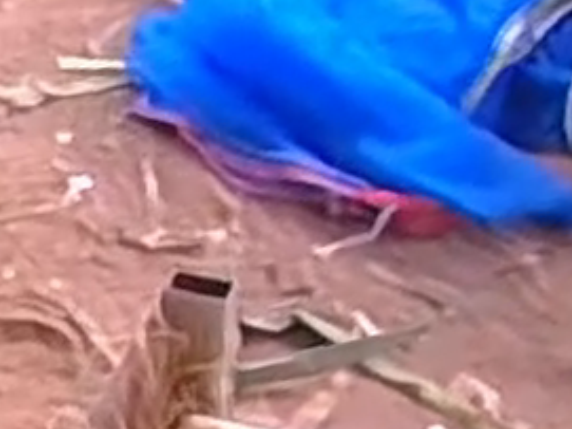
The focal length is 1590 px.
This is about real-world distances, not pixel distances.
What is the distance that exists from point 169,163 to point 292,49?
6.35 inches

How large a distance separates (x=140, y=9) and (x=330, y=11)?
21.9cm

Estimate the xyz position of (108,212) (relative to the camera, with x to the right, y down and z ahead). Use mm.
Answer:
(-161, -2, 1434)

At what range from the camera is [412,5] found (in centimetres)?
161.7

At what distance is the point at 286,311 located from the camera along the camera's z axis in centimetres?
132.7

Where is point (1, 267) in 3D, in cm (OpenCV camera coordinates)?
(-24.7, 4.6, 136.8)

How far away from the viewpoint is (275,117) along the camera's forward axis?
147.4 cm

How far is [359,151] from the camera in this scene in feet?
4.73

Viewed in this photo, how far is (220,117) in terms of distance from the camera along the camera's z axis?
58.68 inches

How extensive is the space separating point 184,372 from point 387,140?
60.7 centimetres

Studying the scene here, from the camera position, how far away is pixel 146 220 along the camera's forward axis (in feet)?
4.68

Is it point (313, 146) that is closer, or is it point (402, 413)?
point (402, 413)

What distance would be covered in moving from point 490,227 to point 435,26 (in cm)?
27.6

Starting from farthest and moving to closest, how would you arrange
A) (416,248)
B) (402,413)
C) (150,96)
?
(150,96) → (416,248) → (402,413)

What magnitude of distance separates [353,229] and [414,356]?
0.16 m

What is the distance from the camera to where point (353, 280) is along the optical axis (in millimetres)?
1345

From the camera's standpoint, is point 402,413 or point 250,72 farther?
point 250,72

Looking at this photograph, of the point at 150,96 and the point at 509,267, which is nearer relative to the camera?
the point at 509,267

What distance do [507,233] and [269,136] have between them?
244 millimetres

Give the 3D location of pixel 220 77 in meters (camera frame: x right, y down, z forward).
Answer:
(-0.063, -0.131, 1.516)

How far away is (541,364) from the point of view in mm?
1259

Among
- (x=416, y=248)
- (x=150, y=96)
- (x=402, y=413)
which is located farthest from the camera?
(x=150, y=96)

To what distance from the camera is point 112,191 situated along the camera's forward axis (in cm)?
145.5
